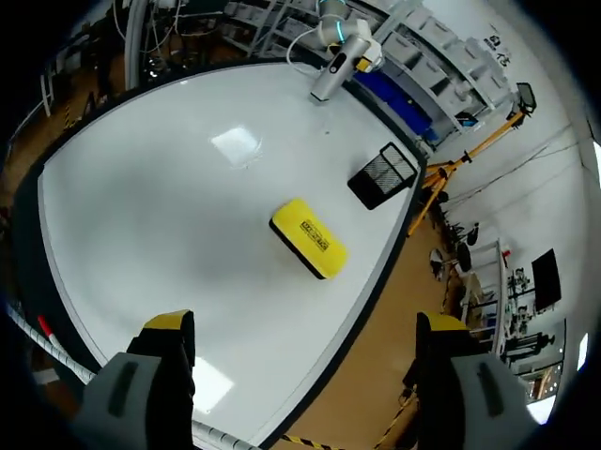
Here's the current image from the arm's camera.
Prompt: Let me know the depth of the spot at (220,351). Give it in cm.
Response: 17.4 centimeters.

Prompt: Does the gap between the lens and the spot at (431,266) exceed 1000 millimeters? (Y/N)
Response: Y.

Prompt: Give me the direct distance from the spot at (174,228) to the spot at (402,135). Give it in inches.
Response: 30.2 inches.

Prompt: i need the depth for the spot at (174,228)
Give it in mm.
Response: 201 millimeters.

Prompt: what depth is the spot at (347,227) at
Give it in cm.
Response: 32.0 centimeters.

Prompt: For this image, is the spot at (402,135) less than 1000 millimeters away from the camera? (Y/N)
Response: Y.

